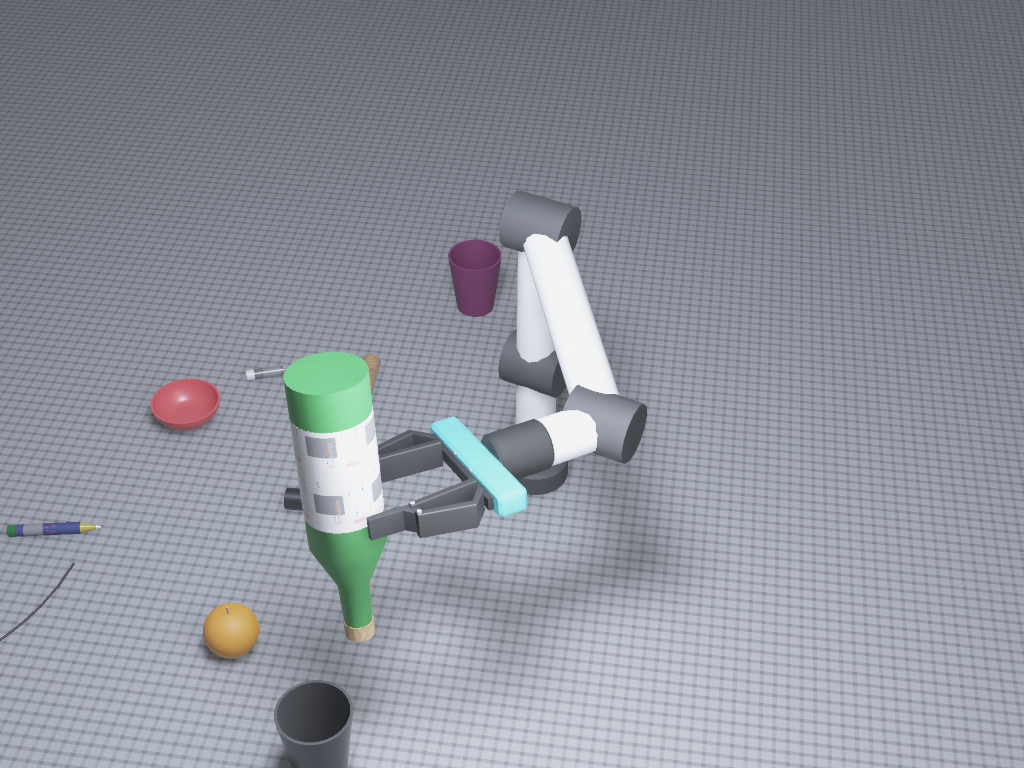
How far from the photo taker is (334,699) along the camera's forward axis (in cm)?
150.2

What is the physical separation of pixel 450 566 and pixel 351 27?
137.8cm

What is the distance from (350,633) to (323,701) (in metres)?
0.103

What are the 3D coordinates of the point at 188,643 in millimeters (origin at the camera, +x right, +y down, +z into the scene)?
(-364, 292, 1652)

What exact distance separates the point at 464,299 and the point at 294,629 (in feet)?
1.979

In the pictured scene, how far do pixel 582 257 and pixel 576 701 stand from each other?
0.821 metres

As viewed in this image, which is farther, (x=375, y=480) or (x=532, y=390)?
(x=532, y=390)

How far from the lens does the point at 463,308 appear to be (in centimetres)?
209.9

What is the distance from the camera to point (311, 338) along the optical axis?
2065 millimetres

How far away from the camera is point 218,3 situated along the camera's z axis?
111.88 inches

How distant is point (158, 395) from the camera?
6.336ft

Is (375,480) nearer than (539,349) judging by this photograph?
Yes

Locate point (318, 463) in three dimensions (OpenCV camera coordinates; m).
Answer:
(-0.174, 0.071, 1.321)

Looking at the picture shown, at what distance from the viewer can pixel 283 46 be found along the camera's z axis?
271.2cm

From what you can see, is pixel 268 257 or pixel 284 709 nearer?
pixel 284 709

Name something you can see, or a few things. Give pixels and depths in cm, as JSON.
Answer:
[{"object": "marker", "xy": [49, 529], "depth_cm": 176.7}, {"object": "bottle", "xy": [338, 475], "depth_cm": 132.6}]

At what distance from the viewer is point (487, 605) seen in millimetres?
1697

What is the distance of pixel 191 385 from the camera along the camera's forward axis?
195.3cm
